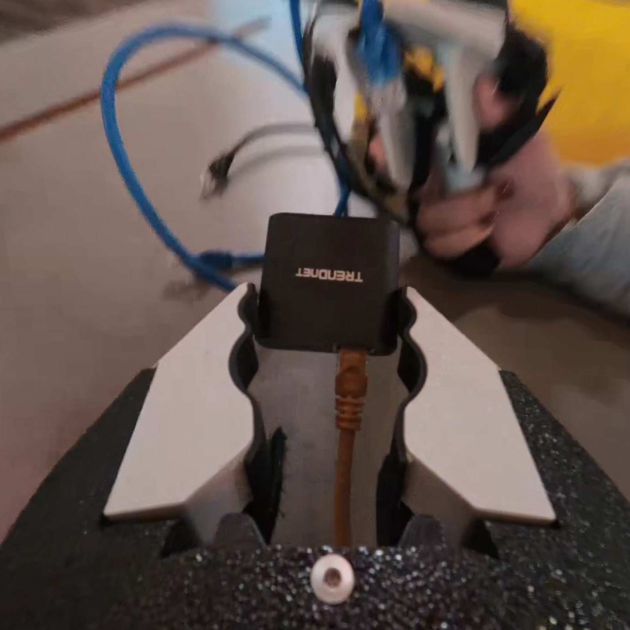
1. What's the camera depth reading for pixel 157,206? (in centimetres)
28.7
2. Quick one: depth of pixel 107,121? (in centimetres)
19.6
3. Quick one: depth of the black switch at 331,281? (in centimetres)
13.2
4. From where the camera stands, is pixel 261,20 or pixel 372,350 closer?
pixel 372,350
5. Could you estimate how far pixel 563,169 is from the camera? (in centimetres)
24.7
6. Does pixel 437,286 lie farther from the camera than pixel 564,565? Yes or no?
Yes.
7. Could you work out the distance between pixel 563,169 and the black switch at 331,281? (in centimetres)
21.9
